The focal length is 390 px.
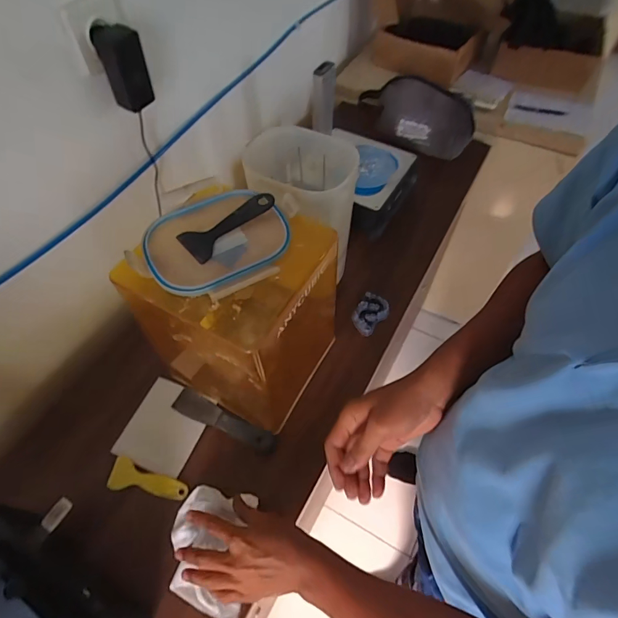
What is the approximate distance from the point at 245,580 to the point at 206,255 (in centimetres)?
39.3

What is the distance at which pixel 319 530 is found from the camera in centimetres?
129.3

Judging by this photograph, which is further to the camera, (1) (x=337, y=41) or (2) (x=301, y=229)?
(1) (x=337, y=41)

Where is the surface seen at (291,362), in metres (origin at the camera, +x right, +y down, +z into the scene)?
(-0.031, 0.096, 0.700)

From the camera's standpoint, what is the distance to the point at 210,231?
50.0 centimetres

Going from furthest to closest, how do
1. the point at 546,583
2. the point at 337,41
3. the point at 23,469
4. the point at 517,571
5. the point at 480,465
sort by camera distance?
the point at 337,41, the point at 23,469, the point at 480,465, the point at 517,571, the point at 546,583

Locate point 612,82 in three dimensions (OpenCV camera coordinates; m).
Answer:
(0.779, -0.582, 1.007)

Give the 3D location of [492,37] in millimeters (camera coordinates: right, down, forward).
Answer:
(550, -814, 1176)

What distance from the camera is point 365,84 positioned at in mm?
1149

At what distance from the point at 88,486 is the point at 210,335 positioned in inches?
16.33

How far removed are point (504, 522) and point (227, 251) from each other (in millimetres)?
395

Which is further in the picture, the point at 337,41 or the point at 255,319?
the point at 337,41

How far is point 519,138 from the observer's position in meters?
1.023

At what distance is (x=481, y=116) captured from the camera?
3.419 ft

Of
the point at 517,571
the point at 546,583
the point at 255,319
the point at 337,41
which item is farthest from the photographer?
the point at 337,41

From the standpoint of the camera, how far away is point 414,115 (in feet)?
3.353

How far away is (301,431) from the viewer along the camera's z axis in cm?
65.7

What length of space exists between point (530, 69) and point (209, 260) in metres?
1.175

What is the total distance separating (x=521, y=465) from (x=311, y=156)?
58.7 centimetres

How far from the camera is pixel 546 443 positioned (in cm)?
26.8

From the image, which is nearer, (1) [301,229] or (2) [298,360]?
(1) [301,229]

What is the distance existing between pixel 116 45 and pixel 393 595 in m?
0.754

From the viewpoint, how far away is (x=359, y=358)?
734 millimetres
